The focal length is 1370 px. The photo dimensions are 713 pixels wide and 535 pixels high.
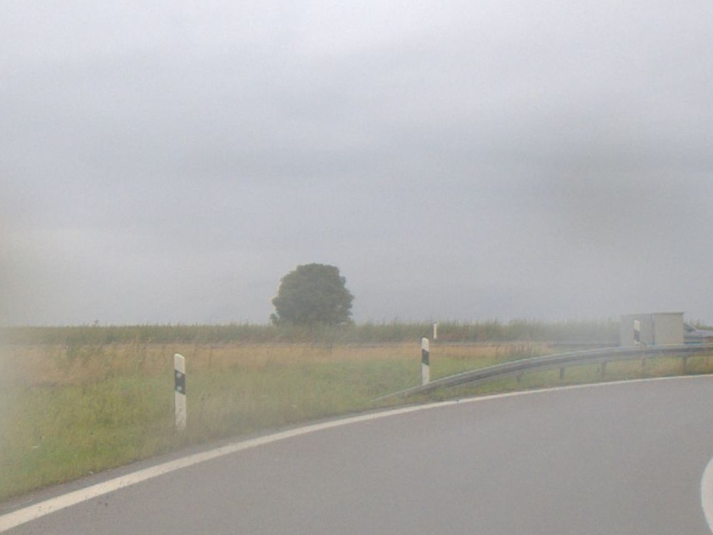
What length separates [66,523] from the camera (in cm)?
975

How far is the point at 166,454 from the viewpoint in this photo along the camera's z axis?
1482 centimetres

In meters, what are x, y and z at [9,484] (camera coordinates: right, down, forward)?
(-2.92, 1.74, 11.28)

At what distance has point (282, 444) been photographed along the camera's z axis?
635 inches

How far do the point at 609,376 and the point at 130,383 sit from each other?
11350mm

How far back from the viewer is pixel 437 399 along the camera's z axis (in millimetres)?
23610

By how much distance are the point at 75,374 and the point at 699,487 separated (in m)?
16.9

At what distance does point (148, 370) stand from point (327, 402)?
9.60m

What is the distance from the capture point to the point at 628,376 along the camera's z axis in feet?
103

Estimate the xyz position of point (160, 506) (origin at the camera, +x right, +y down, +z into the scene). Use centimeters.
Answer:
(-159, 185, 1099)

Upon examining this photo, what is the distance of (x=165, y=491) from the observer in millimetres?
11833

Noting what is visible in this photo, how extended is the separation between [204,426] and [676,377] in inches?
684

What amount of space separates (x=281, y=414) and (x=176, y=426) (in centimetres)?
305

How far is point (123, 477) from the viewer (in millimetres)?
12673

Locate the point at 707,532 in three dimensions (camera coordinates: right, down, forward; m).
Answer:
(2.71, 1.97, 10.84)

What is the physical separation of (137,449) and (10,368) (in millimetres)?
12592

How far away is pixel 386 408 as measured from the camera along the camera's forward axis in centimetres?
2158

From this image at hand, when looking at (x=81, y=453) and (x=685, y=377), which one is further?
(x=685, y=377)

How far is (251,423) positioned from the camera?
18.4 m
